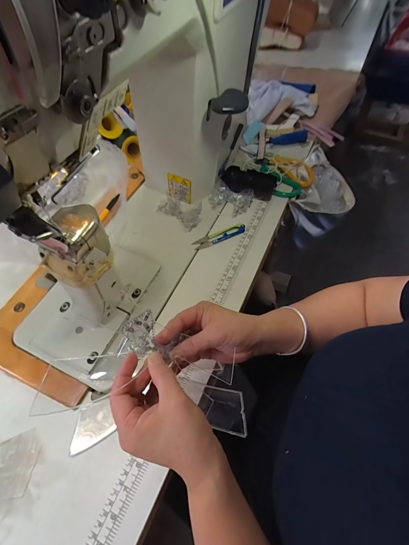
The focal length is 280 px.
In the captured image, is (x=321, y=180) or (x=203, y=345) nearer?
(x=203, y=345)

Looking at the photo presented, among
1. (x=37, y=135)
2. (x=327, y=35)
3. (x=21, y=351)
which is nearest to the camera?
(x=37, y=135)

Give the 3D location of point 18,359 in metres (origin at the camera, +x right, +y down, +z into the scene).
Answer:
(-0.265, 0.123, 0.393)

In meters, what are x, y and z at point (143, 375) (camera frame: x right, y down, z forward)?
(-0.062, 0.104, 0.278)

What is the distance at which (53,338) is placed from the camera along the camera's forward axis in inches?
16.02

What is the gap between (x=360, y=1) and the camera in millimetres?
1280

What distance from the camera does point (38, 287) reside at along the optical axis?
1.476 feet

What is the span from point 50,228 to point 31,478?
0.30 metres

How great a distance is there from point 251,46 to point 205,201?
25.7 cm

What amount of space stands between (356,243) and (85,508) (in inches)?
60.00

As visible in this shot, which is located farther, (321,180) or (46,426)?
(321,180)

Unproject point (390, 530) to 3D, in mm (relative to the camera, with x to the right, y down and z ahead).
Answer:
(111, 154, 165)

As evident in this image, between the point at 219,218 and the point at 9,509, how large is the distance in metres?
0.51

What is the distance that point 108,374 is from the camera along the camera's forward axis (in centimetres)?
39.0

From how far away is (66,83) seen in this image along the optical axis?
0.592 feet

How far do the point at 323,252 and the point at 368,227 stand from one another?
0.28 m

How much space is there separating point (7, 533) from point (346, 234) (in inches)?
61.12

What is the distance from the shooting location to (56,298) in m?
0.43

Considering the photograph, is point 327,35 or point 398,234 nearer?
point 327,35

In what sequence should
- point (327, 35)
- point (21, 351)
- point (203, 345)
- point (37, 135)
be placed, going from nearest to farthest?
1. point (37, 135)
2. point (203, 345)
3. point (21, 351)
4. point (327, 35)

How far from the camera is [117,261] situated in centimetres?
47.6

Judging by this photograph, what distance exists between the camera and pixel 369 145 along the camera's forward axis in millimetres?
1754

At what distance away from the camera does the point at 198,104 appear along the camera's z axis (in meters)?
0.40
